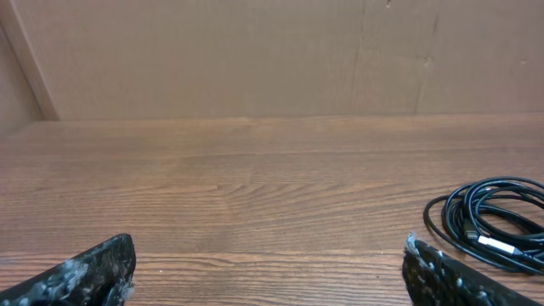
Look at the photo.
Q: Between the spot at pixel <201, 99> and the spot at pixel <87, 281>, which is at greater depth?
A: The spot at pixel <201, 99>.
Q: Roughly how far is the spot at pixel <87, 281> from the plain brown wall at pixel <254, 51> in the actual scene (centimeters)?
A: 54.0 centimetres.
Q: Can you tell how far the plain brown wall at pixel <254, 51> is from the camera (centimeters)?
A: 55.6 centimetres.
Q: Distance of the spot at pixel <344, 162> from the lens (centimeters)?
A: 44.8 centimetres.
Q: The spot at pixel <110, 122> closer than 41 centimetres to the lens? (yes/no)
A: No.
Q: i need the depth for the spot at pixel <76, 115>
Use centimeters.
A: 62.9 centimetres.
